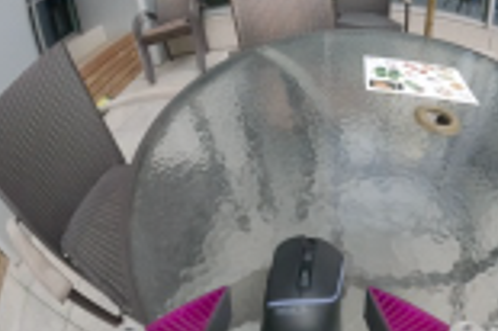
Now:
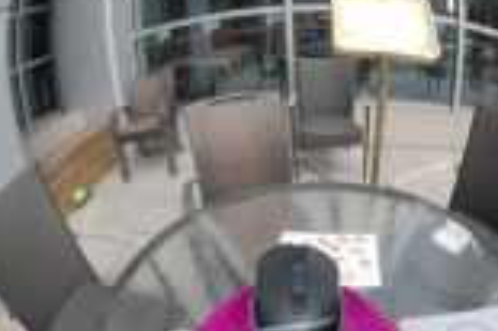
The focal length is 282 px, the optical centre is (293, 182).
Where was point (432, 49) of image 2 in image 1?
out of view
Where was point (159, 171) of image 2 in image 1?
[187, 71]
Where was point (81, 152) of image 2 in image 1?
[103, 62]
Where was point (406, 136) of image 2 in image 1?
hidden
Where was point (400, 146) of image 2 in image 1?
hidden
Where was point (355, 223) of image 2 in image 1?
[434, 59]
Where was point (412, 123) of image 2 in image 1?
[448, 32]
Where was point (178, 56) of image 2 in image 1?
out of view
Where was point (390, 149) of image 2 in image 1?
hidden
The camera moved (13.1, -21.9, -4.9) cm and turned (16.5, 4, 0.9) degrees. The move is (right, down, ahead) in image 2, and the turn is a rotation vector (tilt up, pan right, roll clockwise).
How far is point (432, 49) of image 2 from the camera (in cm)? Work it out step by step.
Match in image 1: out of view, so can't triangulate
Estimated depth ≈ 90.9 cm
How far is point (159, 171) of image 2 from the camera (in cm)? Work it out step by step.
Match in image 1: (187, 71)
Lens distortion: too large to triangulate
Estimated depth ≈ 260.7 cm
